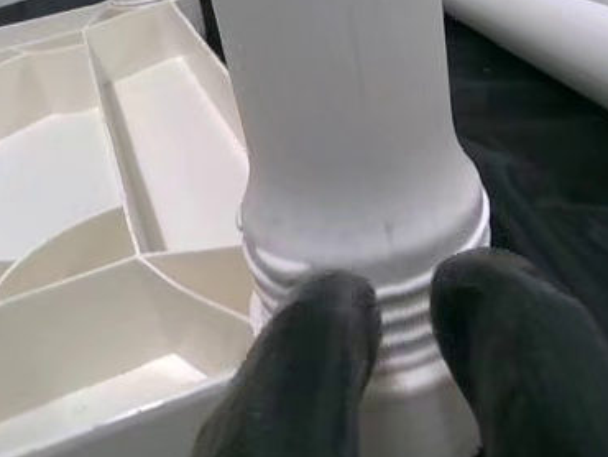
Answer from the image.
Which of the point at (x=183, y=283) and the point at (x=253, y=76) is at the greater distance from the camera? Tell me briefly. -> the point at (x=183, y=283)
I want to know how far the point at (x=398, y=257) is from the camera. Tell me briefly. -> Roughly 10.5 cm.
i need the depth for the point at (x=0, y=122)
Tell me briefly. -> Roughly 31.5 cm.
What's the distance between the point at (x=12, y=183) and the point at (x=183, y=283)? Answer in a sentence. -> My estimate is 15.8 cm.
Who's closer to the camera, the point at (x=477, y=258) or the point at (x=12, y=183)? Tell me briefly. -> The point at (x=477, y=258), I think.
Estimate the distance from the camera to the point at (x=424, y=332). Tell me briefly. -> Roughly 10.8 cm.
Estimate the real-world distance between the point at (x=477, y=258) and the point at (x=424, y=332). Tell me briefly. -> roughly 1.9 cm
